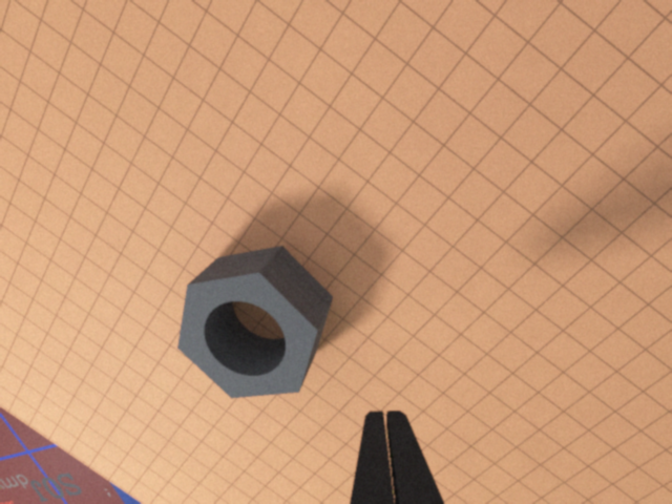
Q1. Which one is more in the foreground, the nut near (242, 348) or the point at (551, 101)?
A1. the point at (551, 101)

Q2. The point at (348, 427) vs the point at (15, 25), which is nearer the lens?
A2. the point at (15, 25)

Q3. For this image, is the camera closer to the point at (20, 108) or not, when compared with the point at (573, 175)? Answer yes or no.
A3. no

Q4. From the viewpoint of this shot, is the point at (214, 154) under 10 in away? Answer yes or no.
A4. yes

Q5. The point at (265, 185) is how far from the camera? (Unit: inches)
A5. about 5.5 in

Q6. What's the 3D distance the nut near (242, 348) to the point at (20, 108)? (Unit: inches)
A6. about 3.9 in

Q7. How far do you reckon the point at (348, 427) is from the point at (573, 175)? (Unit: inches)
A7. about 4.2 in

